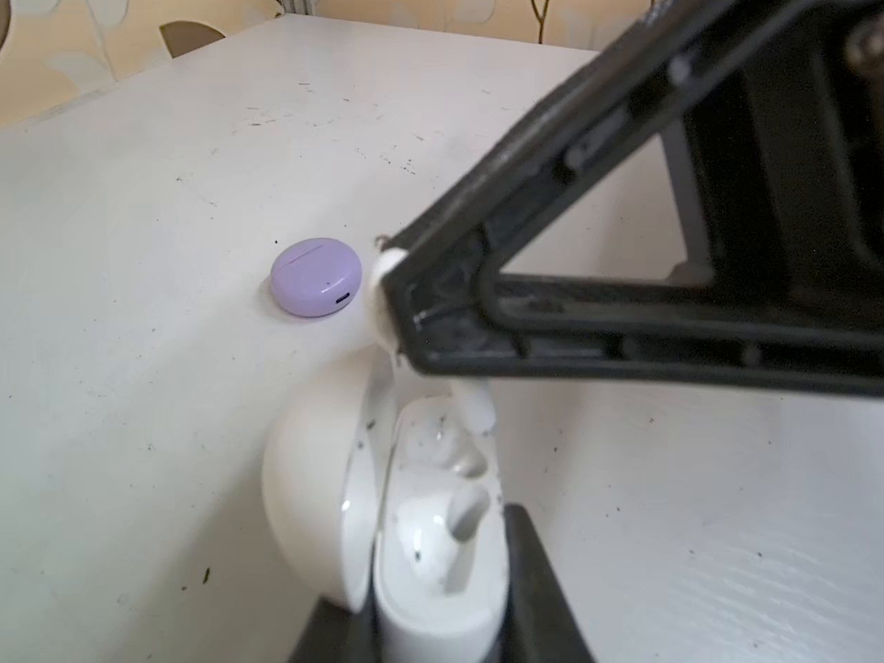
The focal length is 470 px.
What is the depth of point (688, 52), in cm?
6.1
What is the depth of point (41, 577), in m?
0.163
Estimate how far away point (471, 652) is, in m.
0.066
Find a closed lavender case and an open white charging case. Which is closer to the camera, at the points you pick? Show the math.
Closed lavender case: pixel (316, 278), depth ≈ 24.9 cm
Open white charging case: pixel (427, 558), depth ≈ 7.0 cm
Comparison: 7.0 < 24.9
Closer to the camera: open white charging case
